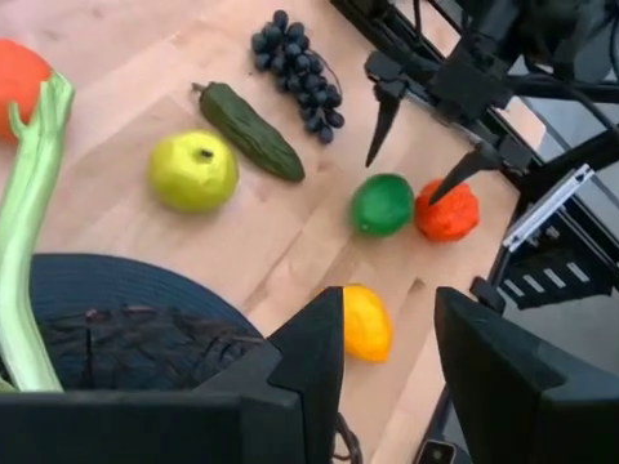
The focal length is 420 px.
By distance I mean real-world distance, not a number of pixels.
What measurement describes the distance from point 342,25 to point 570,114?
100.33 inches

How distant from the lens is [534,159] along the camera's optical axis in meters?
0.624

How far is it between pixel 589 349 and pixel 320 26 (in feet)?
6.293

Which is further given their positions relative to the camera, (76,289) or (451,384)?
(76,289)

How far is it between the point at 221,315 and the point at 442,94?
277 millimetres

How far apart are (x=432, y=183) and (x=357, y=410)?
267 millimetres

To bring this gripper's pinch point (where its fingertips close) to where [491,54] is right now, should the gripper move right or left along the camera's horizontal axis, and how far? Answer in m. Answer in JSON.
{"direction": "right", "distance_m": 0.137}

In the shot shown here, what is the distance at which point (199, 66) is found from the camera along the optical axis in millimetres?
455

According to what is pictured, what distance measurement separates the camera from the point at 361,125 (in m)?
0.525

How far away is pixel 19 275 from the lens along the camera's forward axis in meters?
0.206

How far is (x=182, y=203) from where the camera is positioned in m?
0.363

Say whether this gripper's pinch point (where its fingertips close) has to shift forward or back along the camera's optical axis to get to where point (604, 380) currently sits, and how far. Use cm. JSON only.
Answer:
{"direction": "back", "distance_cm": 5.2}

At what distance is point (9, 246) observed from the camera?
203mm

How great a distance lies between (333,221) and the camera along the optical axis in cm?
46.1

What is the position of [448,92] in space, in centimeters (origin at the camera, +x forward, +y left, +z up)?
(35.8, -12.2, 12.3)

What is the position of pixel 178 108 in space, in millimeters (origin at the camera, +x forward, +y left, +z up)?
(429, 129, 122)

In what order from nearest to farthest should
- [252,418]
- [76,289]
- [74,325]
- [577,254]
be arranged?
[252,418] → [74,325] → [76,289] → [577,254]

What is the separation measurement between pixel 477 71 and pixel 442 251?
0.779 ft

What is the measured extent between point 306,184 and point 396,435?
275mm

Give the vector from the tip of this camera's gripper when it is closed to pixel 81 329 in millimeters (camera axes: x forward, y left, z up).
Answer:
(145, 152, -36)

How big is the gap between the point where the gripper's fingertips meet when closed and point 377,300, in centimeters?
29.0

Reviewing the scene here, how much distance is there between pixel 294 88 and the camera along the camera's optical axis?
1.553 feet

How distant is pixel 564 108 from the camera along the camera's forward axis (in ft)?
8.139

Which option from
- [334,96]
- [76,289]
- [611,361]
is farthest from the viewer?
[611,361]

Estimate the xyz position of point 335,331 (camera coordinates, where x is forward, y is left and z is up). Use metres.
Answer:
(0.086, -0.006, -0.021)

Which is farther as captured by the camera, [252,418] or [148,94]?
[148,94]

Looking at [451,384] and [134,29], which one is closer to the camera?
[451,384]
